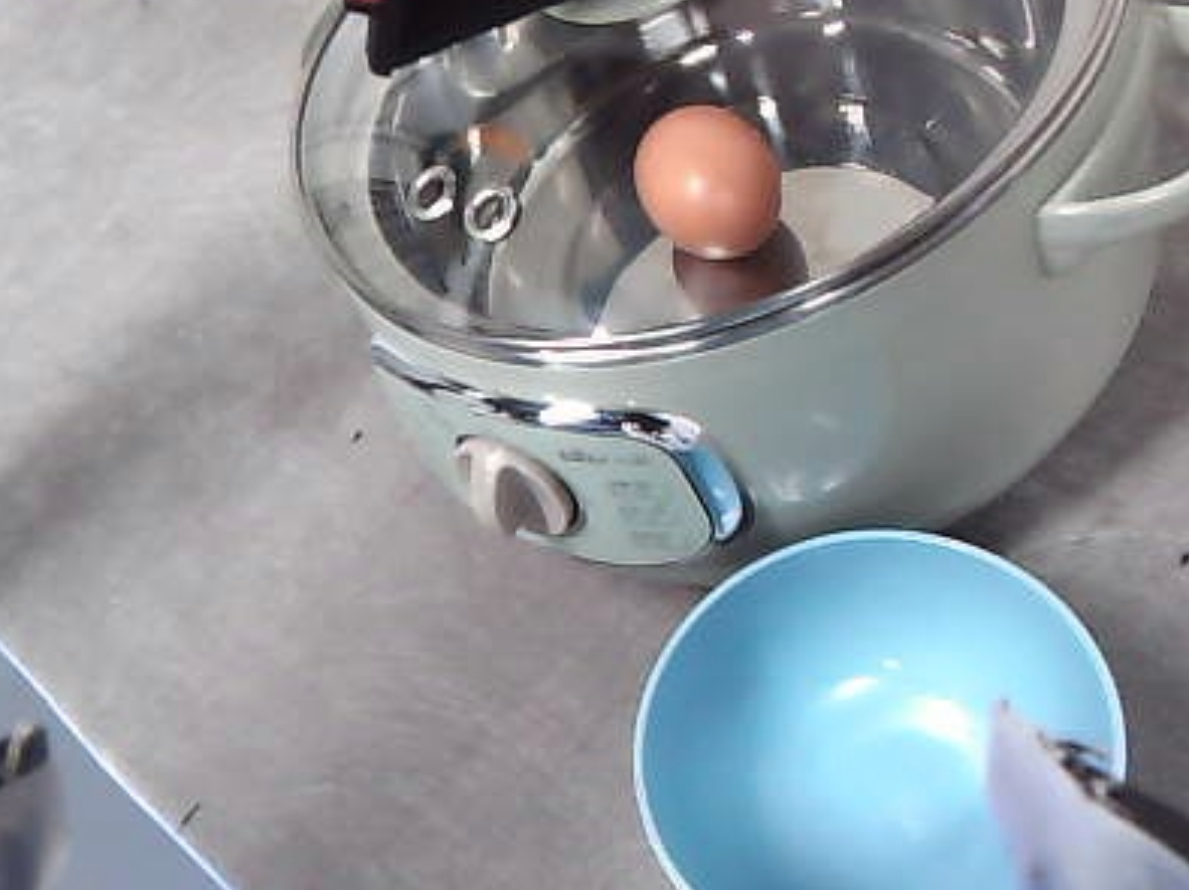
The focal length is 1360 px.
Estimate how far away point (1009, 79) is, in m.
0.422
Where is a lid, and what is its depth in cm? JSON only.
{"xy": [915, 22], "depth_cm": 44.0}
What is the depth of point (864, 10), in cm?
44.6
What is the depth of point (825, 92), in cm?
47.1
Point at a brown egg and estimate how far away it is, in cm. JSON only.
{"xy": [707, 167], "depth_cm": 42.2}
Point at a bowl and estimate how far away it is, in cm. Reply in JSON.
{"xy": [822, 701], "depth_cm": 39.1}
